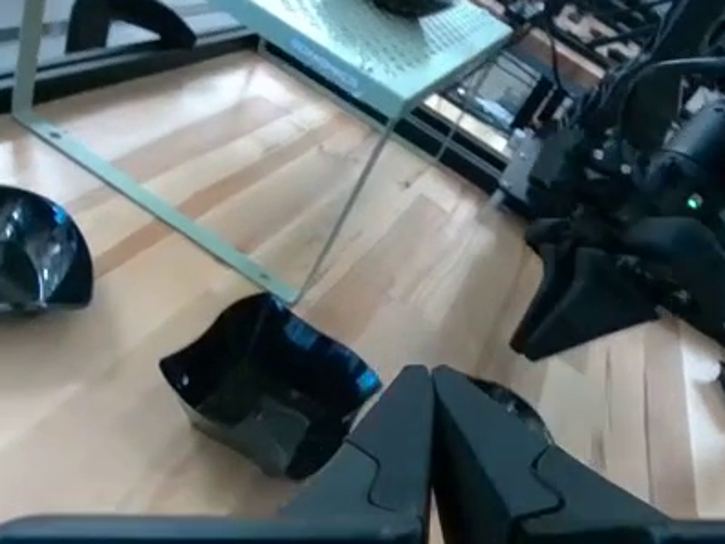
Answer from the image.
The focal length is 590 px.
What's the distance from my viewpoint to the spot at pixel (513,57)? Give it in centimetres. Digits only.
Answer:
152.9
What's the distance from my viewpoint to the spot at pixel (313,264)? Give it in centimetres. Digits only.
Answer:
41.8
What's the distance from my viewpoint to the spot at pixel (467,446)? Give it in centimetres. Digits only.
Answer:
7.5
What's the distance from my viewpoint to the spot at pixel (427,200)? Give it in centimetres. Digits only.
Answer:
56.1
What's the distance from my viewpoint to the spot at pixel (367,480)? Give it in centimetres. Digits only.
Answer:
6.3
